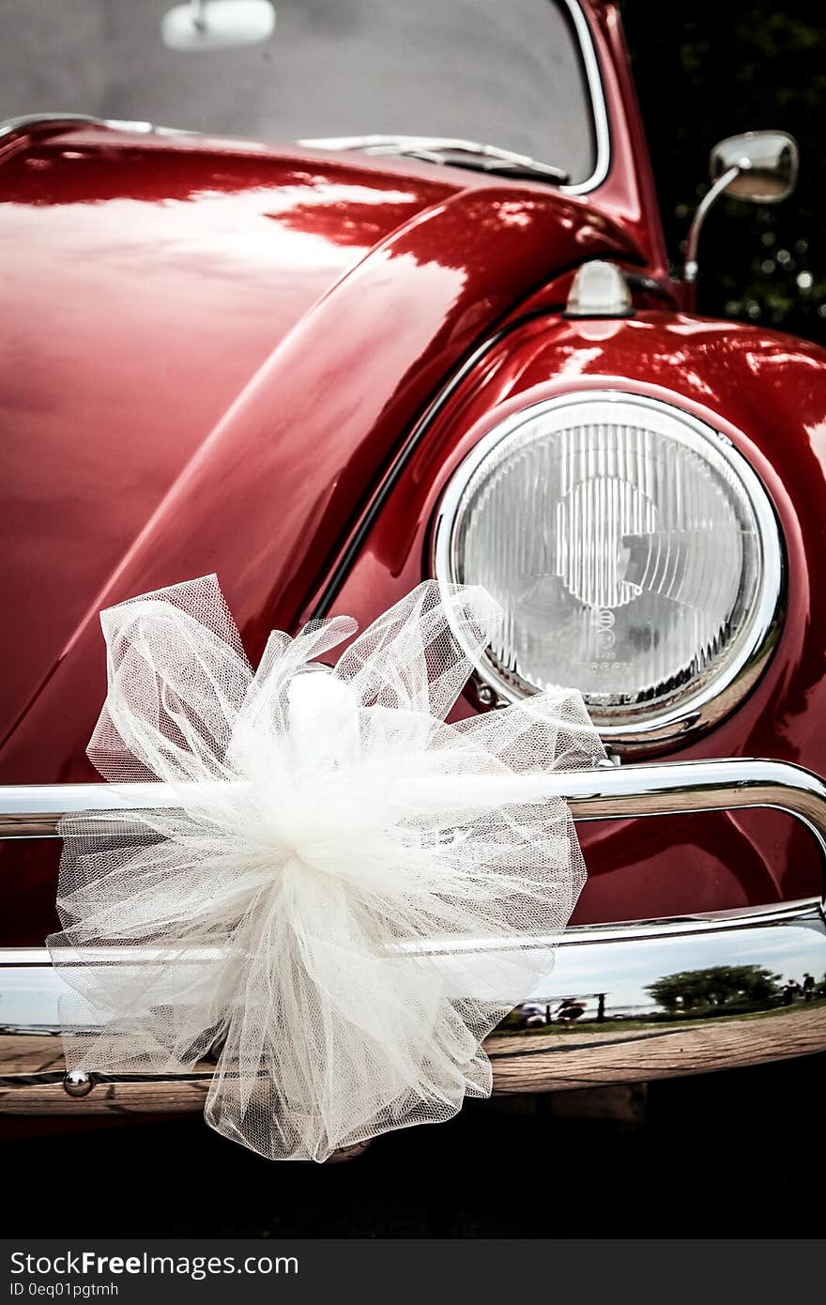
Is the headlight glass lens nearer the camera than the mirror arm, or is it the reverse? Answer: headlight glass lens
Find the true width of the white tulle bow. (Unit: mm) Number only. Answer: 303
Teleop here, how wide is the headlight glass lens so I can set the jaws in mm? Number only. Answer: 191
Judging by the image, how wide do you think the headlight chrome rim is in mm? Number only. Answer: 201
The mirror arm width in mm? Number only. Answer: 11
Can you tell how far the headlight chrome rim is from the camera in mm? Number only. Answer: 1030
